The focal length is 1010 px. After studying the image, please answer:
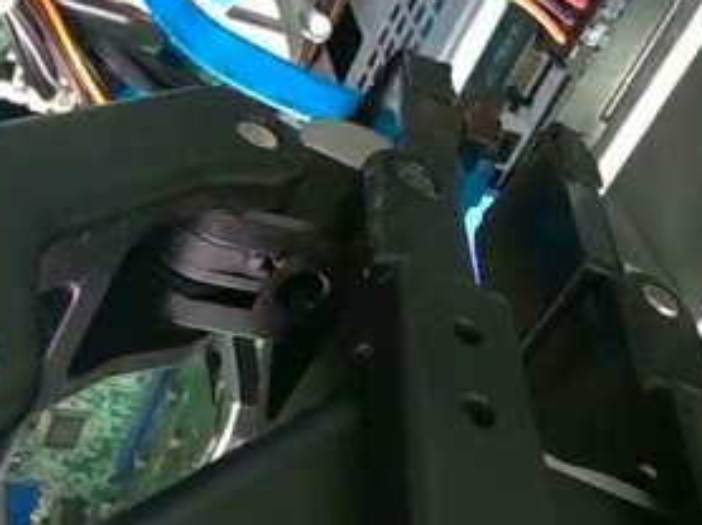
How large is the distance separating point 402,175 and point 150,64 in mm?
177

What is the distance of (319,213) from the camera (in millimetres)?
112

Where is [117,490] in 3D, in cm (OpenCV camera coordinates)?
(-10.1, 9.9, 44.9)

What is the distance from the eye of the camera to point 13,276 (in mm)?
77

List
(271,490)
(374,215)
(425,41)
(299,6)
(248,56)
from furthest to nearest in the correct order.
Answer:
(299,6)
(425,41)
(248,56)
(374,215)
(271,490)

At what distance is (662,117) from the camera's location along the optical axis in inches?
11.21

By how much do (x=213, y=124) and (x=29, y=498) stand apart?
0.385 meters

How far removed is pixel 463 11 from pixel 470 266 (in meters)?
0.107

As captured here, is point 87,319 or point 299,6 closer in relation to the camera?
point 87,319

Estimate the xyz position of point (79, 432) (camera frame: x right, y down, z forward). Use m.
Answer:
(-0.114, 0.071, 0.433)

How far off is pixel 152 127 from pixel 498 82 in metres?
0.109

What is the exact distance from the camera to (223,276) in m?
0.109

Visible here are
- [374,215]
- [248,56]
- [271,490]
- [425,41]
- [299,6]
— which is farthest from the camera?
[299,6]

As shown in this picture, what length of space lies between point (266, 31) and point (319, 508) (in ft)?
0.906

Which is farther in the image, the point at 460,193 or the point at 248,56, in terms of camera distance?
the point at 248,56

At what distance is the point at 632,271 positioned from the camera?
0.124 metres

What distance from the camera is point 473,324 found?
9.2 centimetres

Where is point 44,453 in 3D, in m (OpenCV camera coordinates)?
(-0.129, 0.080, 0.436)

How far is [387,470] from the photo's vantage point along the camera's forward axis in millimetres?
77

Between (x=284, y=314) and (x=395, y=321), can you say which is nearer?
(x=395, y=321)

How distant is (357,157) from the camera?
121 mm

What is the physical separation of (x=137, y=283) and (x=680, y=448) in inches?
2.20

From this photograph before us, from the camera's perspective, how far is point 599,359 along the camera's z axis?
0.369 feet
